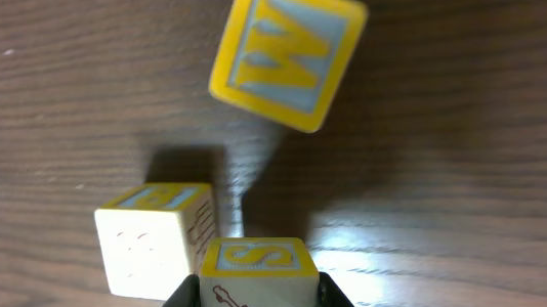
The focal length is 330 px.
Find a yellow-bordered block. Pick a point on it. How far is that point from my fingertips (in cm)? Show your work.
Where the fingertips would meet: pixel (252, 303), depth ≈ 9.5 cm
Yellow-bordered block: pixel (291, 36), depth ≈ 7.7 cm
Forward = object depth − fingertip depth = 7.7 − 9.5 = -1.8 cm
Right of the fingertips ≈ 0.9 cm
Down from the fingertips ≈ -6.9 cm
Distance = √(forward² + right² + down²) = √((-1.8)² + 0.9² + (-6.9)²) = 7.2 cm
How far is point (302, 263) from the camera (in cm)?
9.0
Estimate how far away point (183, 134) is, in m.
0.121
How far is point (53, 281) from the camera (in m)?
0.157
